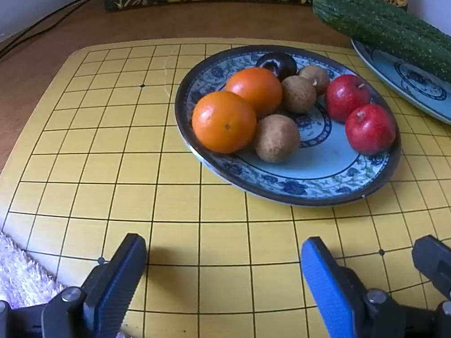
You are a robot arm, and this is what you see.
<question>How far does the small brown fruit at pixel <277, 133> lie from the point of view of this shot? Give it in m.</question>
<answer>0.136 meters.</answer>
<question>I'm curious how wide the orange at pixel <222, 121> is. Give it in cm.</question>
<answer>3.3 centimeters.</answer>
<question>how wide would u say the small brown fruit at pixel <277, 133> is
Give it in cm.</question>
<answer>2.3 centimeters.</answer>
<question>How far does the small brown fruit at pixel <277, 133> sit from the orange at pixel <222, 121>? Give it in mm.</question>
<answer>28 millimeters.</answer>
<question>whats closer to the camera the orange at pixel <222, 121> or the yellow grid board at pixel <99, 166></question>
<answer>The orange.</answer>
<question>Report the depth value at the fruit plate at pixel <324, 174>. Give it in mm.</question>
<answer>148 millimeters.</answer>
